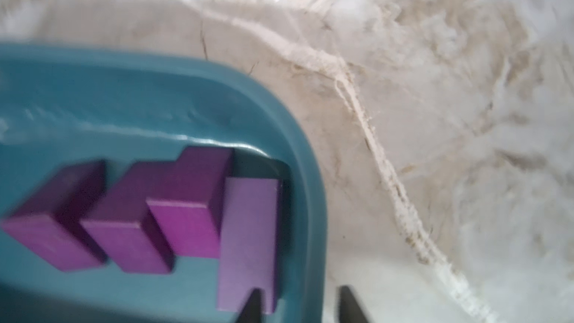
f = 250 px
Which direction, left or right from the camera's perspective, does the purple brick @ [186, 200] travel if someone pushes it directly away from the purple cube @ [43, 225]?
Right
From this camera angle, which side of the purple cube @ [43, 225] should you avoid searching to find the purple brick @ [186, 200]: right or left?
Left
